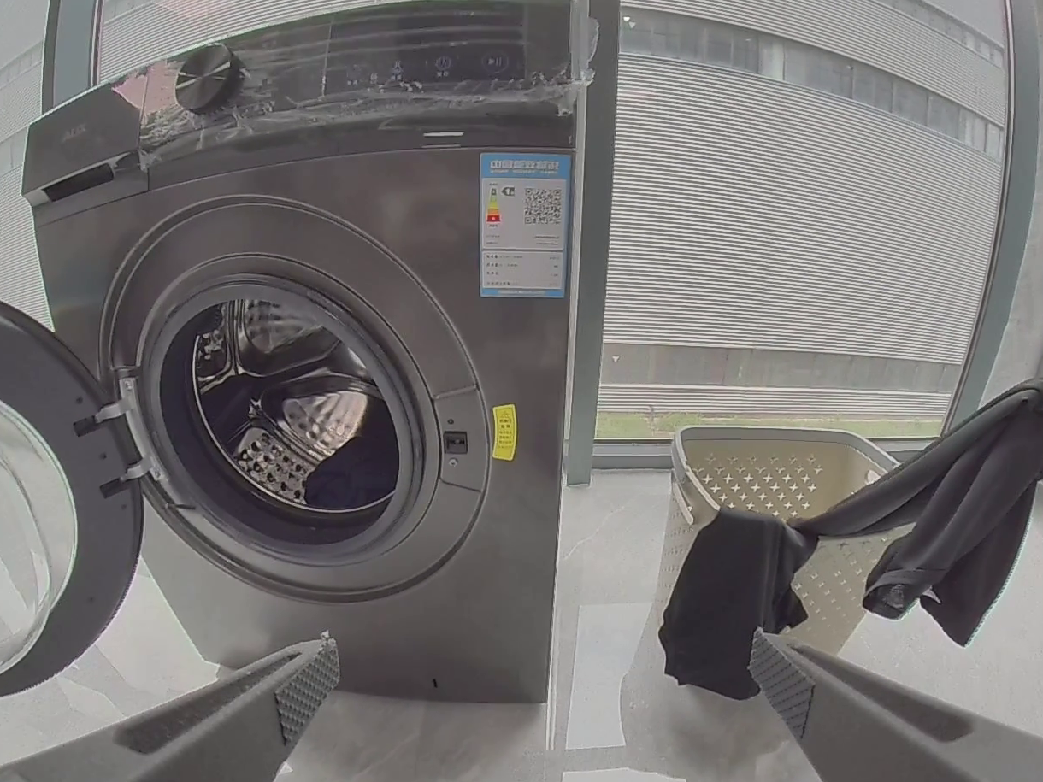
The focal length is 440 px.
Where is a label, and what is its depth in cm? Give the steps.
Pixel: (521, 191)
Opposite edges: (480, 225), (568, 225)
Apparent size = 568 − 480 = 88 px
Physical size ≈ 6.7 cm
Depth = focal length × physical size / apparent size = 440 × 6.7 / 88 = 33.5 cm
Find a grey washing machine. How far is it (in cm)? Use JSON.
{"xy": [305, 232], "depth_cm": 32.3}
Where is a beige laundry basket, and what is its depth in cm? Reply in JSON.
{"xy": [789, 474], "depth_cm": 74.0}
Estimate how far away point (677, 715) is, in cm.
59.1
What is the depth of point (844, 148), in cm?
94.0
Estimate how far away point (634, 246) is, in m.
1.065
